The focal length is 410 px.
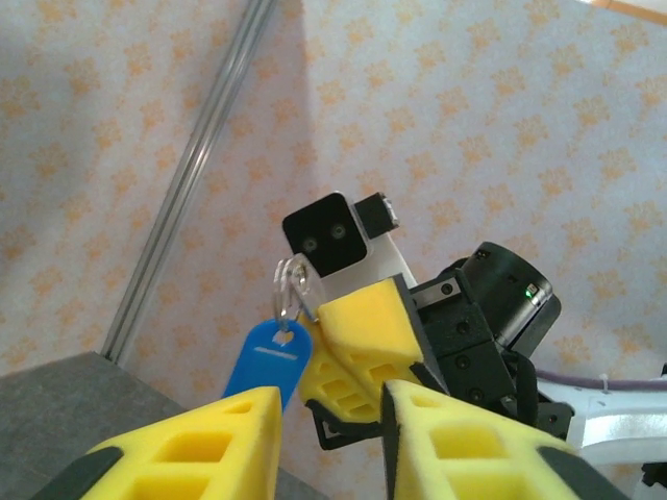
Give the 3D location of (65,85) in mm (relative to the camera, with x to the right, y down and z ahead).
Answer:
(-341, -214, 526)

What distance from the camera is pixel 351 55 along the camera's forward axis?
0.762m

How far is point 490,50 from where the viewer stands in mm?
706

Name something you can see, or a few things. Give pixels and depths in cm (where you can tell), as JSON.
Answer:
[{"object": "blue-headed key", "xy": [269, 355], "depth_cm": 11.8}, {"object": "keyring", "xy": [294, 279]}]

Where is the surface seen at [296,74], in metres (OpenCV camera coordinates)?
(-0.062, -0.340, 0.787)

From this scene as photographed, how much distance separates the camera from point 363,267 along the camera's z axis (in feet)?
0.753

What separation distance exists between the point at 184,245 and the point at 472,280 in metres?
0.677

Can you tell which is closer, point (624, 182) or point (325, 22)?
point (624, 182)

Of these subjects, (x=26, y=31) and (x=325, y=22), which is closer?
(x=26, y=31)

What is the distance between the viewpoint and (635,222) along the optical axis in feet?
2.158

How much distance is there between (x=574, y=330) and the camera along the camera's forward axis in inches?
26.73

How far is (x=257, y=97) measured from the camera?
804mm

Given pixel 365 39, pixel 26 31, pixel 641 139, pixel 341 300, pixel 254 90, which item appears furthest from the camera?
pixel 254 90

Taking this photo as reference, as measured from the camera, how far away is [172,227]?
820 mm

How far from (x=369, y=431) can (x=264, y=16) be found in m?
0.825

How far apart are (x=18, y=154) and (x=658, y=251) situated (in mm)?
938

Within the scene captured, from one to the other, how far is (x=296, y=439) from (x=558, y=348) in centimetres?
49.5

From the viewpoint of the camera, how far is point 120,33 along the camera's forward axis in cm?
56.4
